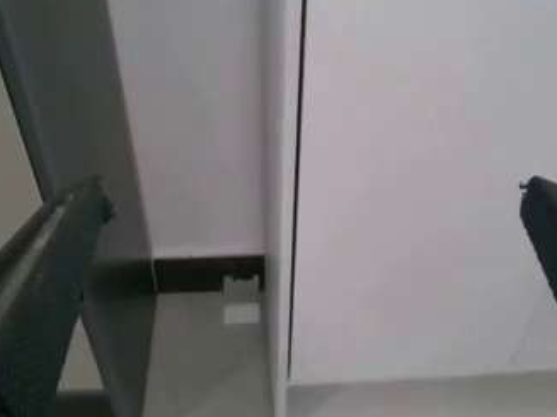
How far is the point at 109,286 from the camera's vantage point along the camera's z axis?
1.941ft

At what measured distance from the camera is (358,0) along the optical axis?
1.142 ft

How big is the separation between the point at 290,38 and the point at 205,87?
13.52 inches

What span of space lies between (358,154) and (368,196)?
4.5 cm

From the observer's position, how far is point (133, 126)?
2.342ft

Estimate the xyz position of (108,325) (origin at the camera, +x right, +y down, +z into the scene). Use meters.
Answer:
(-0.177, 0.123, 0.576)

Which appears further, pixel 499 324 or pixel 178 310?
pixel 178 310

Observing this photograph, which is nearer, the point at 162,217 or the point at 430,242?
the point at 430,242

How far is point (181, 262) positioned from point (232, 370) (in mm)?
184

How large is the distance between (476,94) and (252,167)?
40.4 cm

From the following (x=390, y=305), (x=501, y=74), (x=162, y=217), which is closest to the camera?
(x=501, y=74)

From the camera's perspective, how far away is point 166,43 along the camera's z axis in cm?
64.9

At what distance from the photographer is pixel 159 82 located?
0.677 metres

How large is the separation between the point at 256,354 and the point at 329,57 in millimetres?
542

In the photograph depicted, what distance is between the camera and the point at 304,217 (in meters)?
0.462

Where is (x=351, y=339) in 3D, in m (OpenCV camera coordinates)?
(0.077, 0.139, 0.586)

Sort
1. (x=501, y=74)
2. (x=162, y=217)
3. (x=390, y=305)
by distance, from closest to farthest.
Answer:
(x=501, y=74) < (x=390, y=305) < (x=162, y=217)

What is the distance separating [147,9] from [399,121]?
14.09 inches

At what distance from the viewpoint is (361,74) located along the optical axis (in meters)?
0.380

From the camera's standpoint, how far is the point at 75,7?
501 mm

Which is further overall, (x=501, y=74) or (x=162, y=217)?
(x=162, y=217)

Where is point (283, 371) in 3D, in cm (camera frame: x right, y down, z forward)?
(0.6, 17.9, 60.6)

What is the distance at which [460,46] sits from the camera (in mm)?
375
